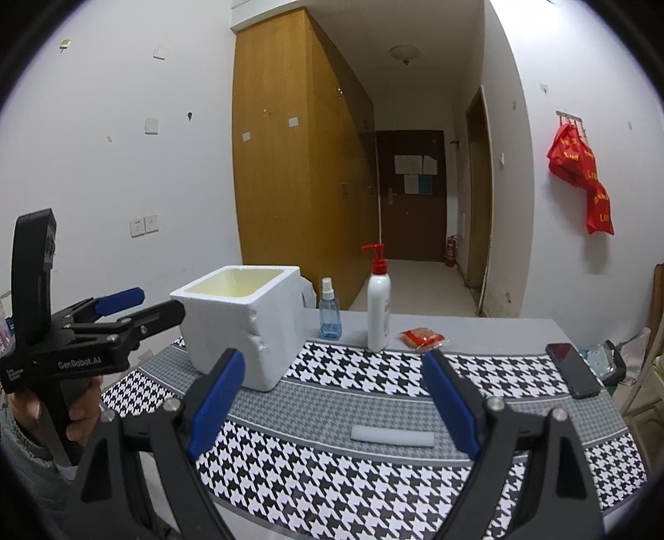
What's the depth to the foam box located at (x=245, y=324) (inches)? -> roughly 13.1 inches
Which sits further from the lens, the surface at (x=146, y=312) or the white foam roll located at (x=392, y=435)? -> the white foam roll located at (x=392, y=435)
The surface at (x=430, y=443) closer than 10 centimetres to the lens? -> no
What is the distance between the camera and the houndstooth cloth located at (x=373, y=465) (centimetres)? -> roughly 24.0 centimetres
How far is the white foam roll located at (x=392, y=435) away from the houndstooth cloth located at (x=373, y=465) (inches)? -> roughly 1.9 inches
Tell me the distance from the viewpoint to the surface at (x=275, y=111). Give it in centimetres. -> roughly 133.7 centimetres
